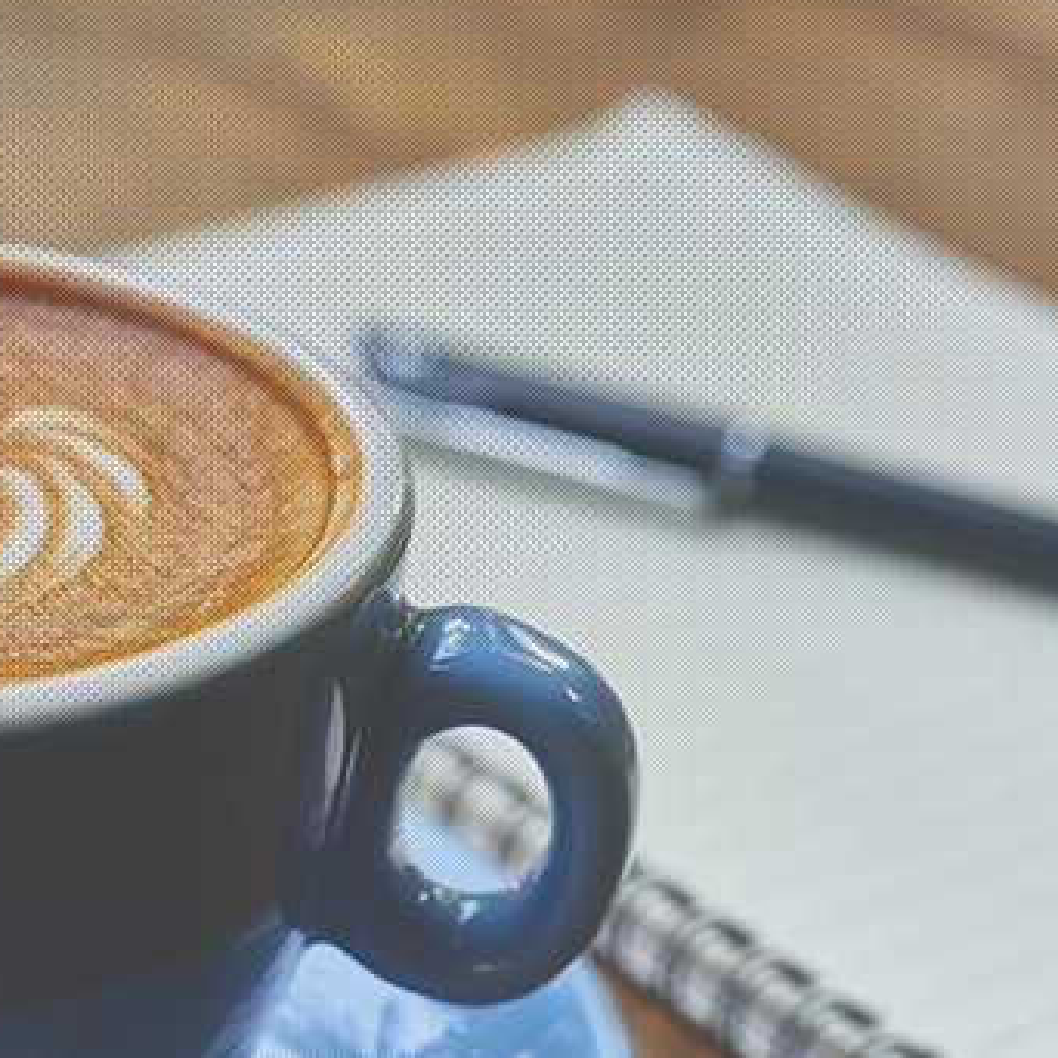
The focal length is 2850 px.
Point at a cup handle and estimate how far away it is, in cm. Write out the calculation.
Location: (580, 812)
Opposite edges: (443, 997), (524, 626)
Apparent size = √((524 − 443)² + (997 − 626)²) = 380 px
True size ≈ 3.2 cm
Distance = focal length × true size ÷ apparent size = 2850 × 3.2 ÷ 380 = 24.0 cm
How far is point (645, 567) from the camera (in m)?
0.35
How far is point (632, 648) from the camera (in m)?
0.33
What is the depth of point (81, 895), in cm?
21.5
